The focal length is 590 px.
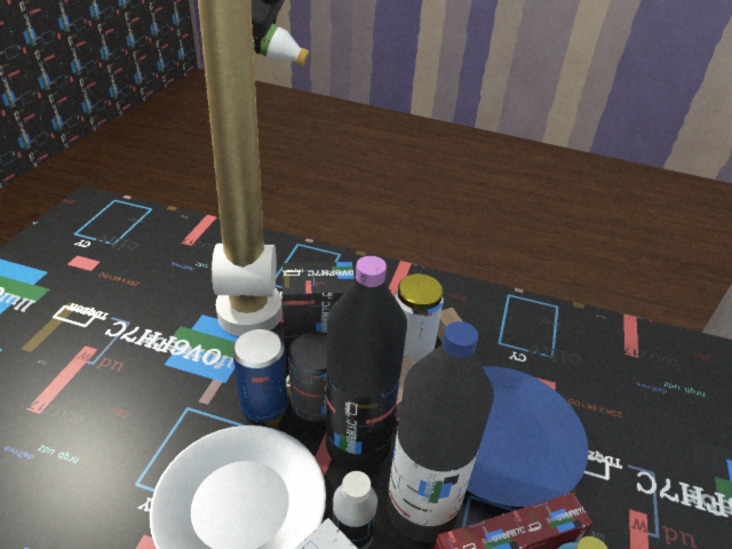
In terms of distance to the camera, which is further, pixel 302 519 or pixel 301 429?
pixel 301 429

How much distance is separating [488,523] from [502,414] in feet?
0.767

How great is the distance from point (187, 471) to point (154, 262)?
0.443m

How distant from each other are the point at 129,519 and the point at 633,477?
637mm

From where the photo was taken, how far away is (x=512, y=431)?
81.5 centimetres

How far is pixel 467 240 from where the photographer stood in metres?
2.655

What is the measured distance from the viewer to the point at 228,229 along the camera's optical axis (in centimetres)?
83.3

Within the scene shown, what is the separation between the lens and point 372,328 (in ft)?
1.986

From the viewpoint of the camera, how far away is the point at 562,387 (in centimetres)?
88.5

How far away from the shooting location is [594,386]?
2.919 feet

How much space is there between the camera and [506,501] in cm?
72.0

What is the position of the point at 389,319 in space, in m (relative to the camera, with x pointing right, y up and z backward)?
(0.024, -0.047, -0.611)

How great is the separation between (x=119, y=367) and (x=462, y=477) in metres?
0.535

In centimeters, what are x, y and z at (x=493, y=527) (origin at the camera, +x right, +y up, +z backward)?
(13.4, -26.5, -61.7)

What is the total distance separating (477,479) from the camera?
748 mm

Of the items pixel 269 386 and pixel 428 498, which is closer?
pixel 428 498

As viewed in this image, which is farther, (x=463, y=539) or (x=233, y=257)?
(x=233, y=257)
